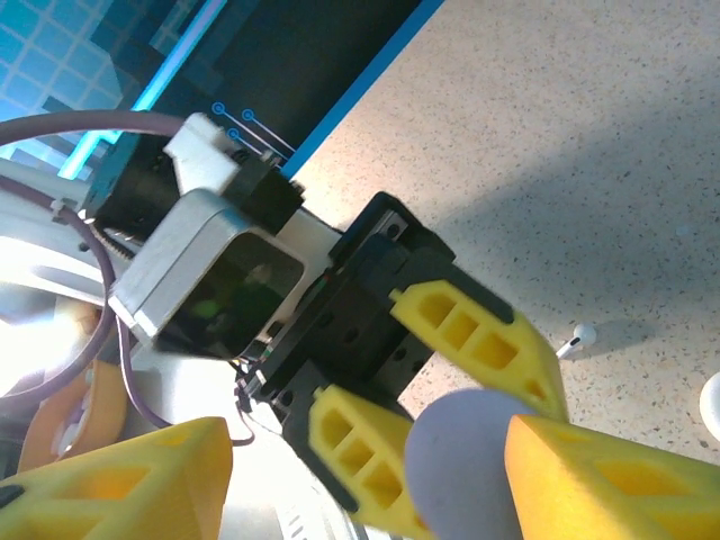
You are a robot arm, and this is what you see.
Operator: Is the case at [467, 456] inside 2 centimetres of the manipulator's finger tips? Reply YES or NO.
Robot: NO
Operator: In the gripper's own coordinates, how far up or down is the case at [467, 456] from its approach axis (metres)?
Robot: 0.021 metres down
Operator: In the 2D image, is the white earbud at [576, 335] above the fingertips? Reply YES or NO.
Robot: YES
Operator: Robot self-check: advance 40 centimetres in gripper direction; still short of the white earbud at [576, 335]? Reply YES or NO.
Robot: NO
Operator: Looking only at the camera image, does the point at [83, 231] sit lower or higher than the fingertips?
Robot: higher
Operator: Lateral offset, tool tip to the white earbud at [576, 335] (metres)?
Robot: 0.147 metres right
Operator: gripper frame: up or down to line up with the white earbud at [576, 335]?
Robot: down
